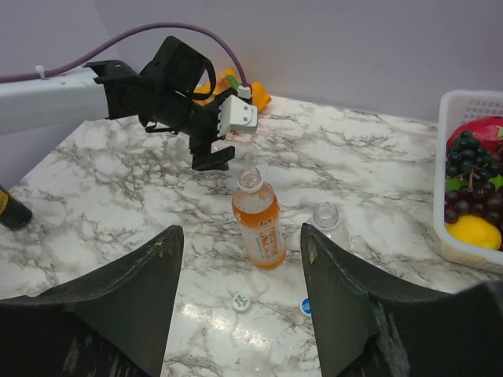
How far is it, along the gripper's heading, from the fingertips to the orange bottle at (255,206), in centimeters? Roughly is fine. Moving straight along its axis, the tool tip reaches the level of the orange bottle at (255,206) after 15 cm.
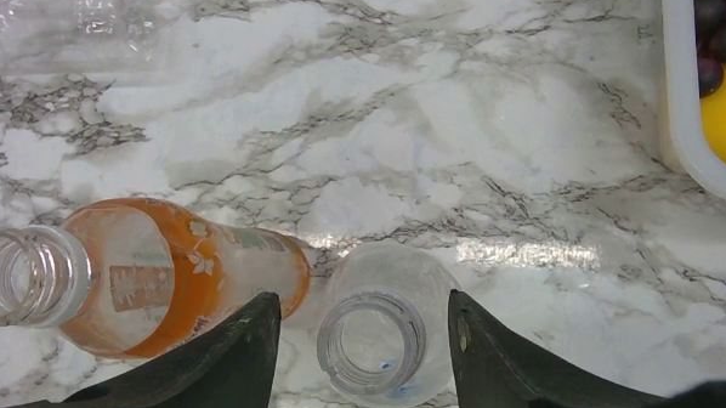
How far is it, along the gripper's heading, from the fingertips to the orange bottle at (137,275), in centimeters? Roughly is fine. Moving straight along its axis, the tool tip reaches the level of the orange bottle at (137,275) after 1 cm.
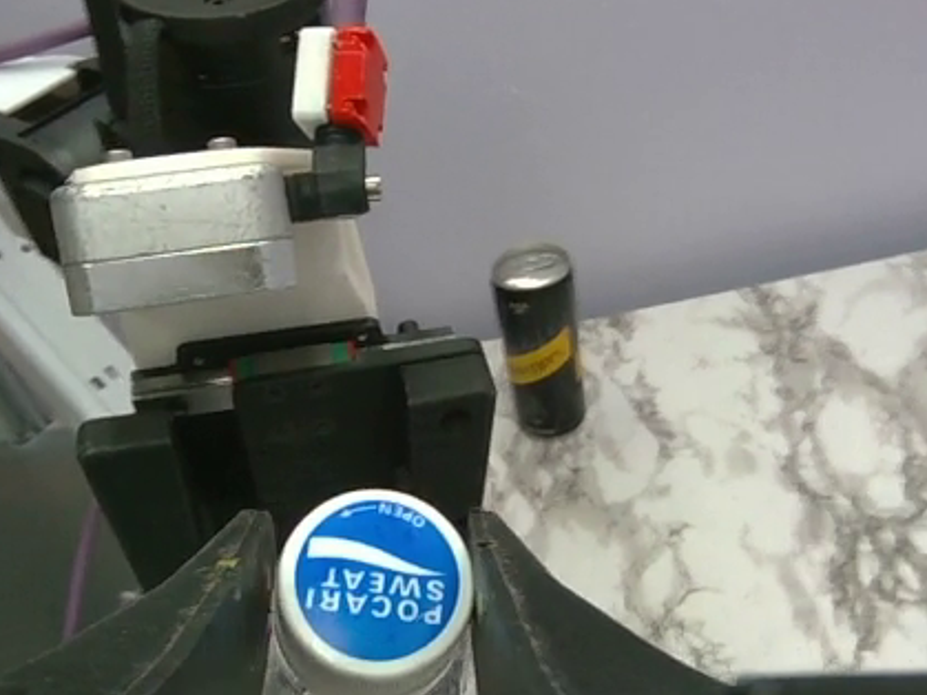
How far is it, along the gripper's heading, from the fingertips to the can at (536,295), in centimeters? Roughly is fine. Moving straight along its axis, the tool tip reaches the level of the can at (536,295) after 35 cm.
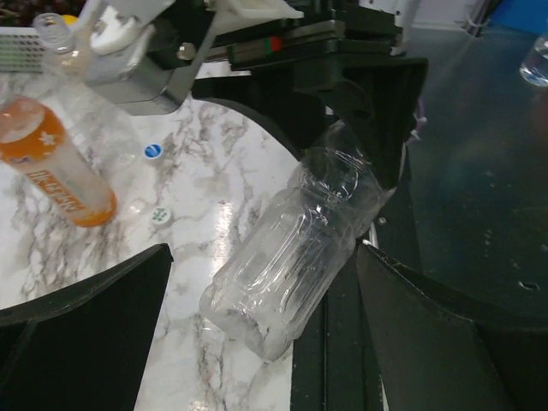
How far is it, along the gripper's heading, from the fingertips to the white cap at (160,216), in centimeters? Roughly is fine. Moving straight along its axis, the tool tip reaches the level of the white cap at (160,216) after 20 cm.
